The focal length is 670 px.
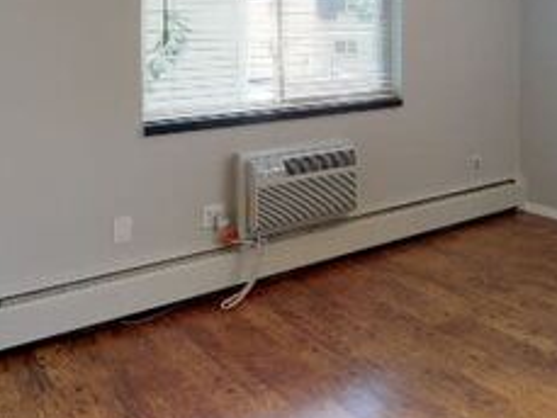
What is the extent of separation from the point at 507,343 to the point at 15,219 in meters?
2.12

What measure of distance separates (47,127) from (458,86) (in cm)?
246

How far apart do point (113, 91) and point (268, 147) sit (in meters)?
0.83

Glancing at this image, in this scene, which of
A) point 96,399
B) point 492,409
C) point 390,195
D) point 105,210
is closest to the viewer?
point 492,409

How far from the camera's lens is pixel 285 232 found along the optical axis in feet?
12.6

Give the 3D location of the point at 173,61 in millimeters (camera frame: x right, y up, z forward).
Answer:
(-477, 733, 3475)

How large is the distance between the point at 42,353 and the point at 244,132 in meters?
1.28

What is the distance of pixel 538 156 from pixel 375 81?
1415 millimetres

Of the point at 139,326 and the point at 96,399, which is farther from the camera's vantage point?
the point at 139,326

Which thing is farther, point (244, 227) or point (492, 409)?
point (244, 227)

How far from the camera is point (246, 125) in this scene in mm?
3679

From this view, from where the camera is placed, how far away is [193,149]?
3581 millimetres

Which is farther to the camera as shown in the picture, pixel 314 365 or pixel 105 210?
pixel 105 210

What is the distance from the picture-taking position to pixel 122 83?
11.0ft

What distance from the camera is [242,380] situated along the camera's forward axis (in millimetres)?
2883

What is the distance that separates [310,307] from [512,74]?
7.77 ft

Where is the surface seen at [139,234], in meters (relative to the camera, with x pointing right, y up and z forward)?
(-0.59, -0.09, 3.53)

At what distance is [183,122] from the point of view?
3.50 meters

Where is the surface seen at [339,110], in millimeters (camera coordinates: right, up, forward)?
(359, 576, 3935)

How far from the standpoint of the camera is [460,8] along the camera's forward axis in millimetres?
4278

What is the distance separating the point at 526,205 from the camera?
479 centimetres

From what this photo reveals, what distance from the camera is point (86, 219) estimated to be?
3.40m

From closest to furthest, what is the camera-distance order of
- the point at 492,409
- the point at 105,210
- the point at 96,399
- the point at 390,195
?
the point at 492,409 → the point at 96,399 → the point at 105,210 → the point at 390,195
